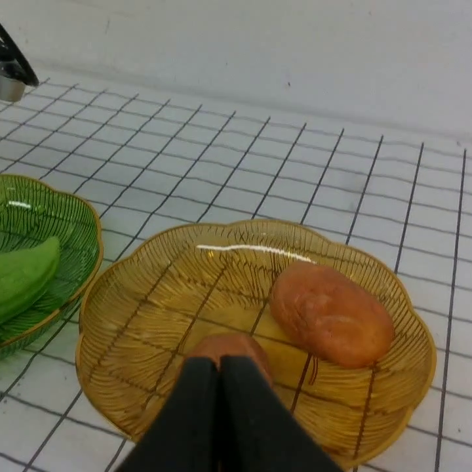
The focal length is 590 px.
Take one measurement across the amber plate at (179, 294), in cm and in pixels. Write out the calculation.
Real size ~ 25.6 cm
Edges: (80, 314), (435, 360)
Size in the image = sqrt((435 - 80)**2 + (360 - 314)**2) = 358 px
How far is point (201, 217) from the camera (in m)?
0.62
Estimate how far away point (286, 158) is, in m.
0.72
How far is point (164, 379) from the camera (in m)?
0.44
